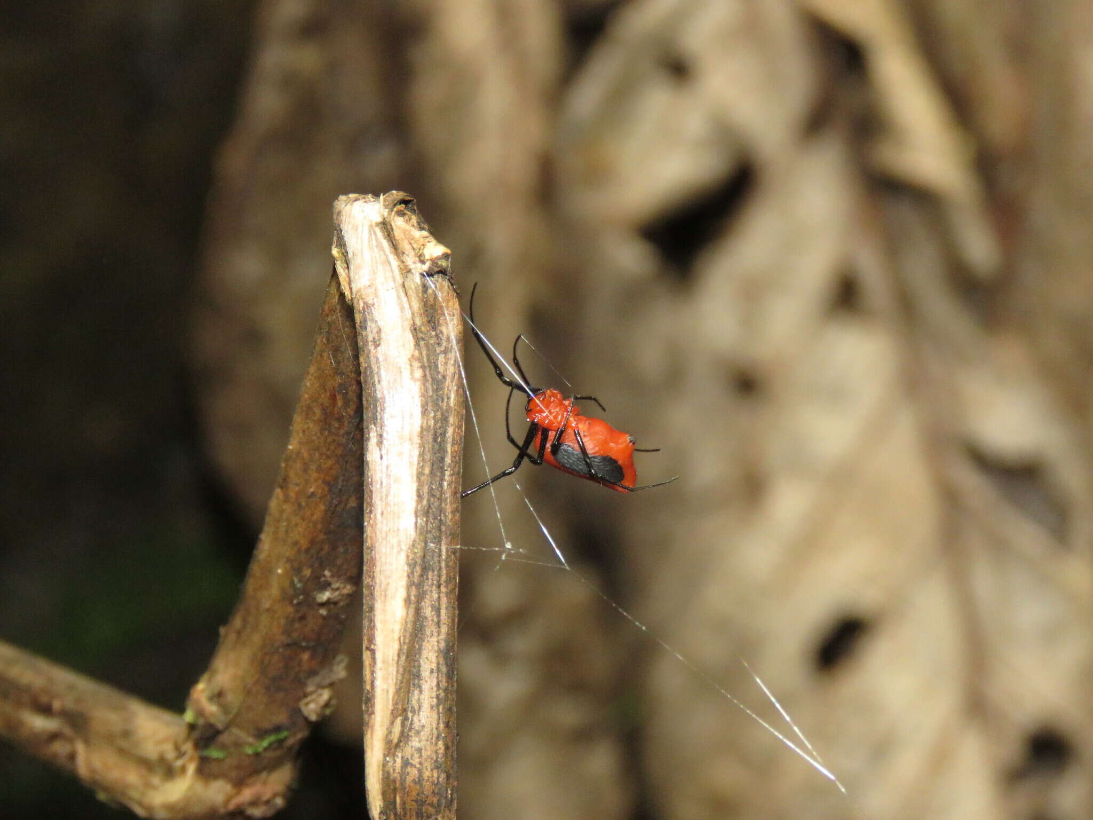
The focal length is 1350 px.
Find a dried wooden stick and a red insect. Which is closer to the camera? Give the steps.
Dried wooden stick: pixel (292, 584), depth ~ 8.4 cm
Red insect: pixel (563, 432), depth ~ 11.6 cm
Comparison: 8.4 < 11.6
Closer: dried wooden stick
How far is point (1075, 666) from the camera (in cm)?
15.2
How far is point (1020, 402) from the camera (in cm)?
15.7
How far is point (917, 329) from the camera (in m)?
0.155
